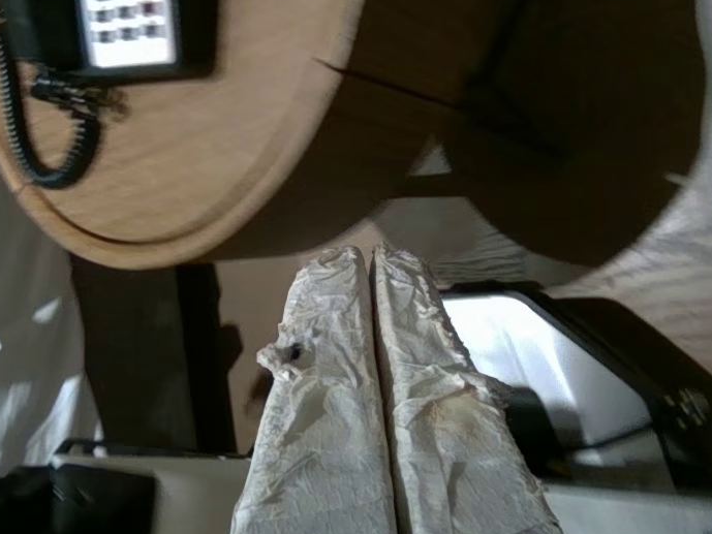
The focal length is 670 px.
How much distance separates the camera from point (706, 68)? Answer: 814 millimeters
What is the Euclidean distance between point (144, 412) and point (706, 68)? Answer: 912 millimeters
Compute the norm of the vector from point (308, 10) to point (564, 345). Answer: 427 millimeters
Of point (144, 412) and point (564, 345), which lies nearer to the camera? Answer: point (564, 345)
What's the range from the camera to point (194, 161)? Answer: 438 millimeters
